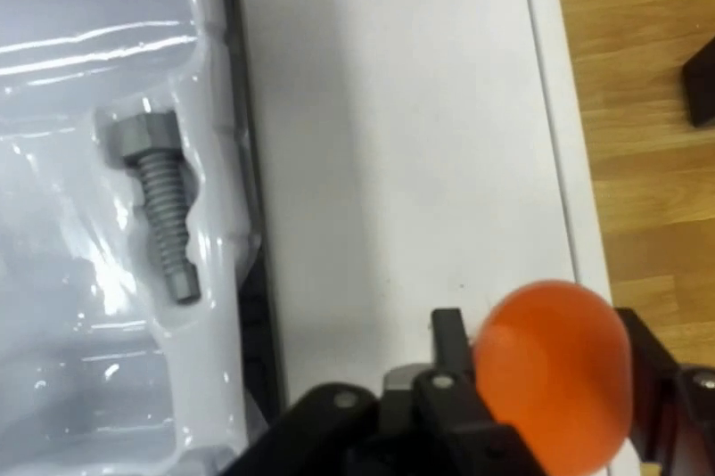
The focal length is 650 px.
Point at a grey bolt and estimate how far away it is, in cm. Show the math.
Location: (147, 135)
Edges: (141, 114), (181, 303)
Span in the image = √((181 − 141)² + (303 − 114)²) = 193 px
True span ≈ 5.4 cm
Depth = focal length × true span / span in the image = 650 × 5.4 / 193 = 18.2 cm
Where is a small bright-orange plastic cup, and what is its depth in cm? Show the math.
Location: (551, 342)
Edges: (499, 304), (624, 439)
Span in the image = √((624 − 499)² + (439 − 304)²) = 184 px
True span ≈ 4.3 cm
Depth = focal length × true span / span in the image = 650 × 4.3 / 184 = 15.2 cm
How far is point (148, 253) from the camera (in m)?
0.186
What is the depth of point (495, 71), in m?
0.238
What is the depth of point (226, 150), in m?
0.187
